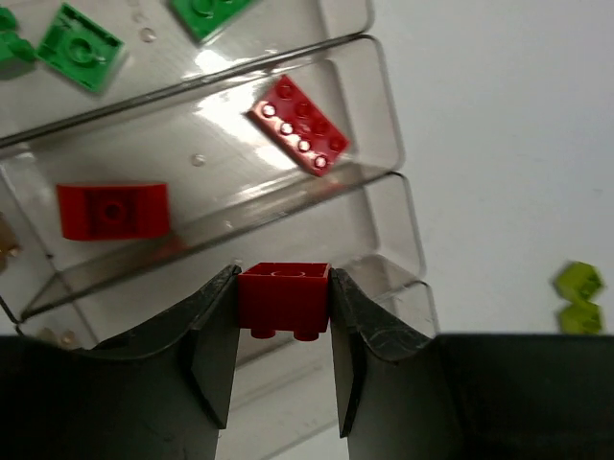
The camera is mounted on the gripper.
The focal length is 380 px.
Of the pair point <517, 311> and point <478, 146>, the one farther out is point <517, 311>.
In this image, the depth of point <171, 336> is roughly 7.9 cm.
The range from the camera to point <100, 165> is 23.4 cm.
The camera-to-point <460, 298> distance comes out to 35.0 cm.
